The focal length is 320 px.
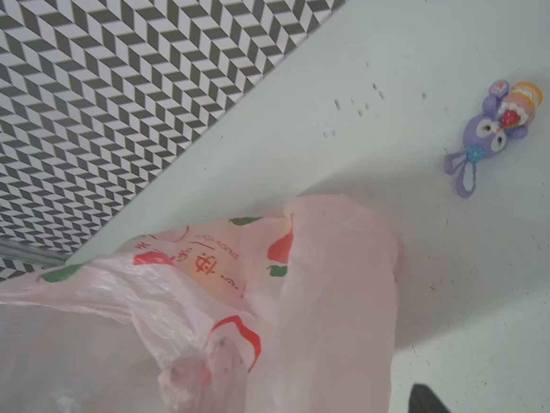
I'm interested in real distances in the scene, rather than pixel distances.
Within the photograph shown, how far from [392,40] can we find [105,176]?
1.867 ft

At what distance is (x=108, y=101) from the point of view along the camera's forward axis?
0.550 meters

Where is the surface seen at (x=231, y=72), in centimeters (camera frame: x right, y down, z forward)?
(-6.9, -20.9, 55.5)

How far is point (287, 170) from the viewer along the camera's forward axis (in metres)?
0.424

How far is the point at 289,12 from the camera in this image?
50.2cm

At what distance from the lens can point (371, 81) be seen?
1.263 ft

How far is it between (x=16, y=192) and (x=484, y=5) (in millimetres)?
807

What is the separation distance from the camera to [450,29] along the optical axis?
34.3cm

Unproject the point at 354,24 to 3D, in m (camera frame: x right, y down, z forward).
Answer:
(0.110, -0.228, 0.437)

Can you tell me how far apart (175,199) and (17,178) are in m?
0.316

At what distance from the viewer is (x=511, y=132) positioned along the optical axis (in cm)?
26.1

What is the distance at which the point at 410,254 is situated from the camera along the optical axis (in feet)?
0.944

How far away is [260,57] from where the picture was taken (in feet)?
1.788

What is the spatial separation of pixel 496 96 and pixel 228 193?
34.6 cm

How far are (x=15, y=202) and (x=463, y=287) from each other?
2.632ft

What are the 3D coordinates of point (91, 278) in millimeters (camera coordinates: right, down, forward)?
(-128, 49, 229)

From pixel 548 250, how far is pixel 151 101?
569 mm

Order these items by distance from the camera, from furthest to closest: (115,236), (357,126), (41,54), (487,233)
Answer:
(115,236) → (41,54) → (357,126) → (487,233)

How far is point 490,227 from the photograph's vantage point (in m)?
0.255

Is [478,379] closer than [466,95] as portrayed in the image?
Yes

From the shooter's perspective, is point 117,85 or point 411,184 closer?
point 411,184

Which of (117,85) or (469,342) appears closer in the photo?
(469,342)

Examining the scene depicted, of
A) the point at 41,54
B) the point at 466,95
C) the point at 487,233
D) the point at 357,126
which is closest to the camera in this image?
the point at 487,233
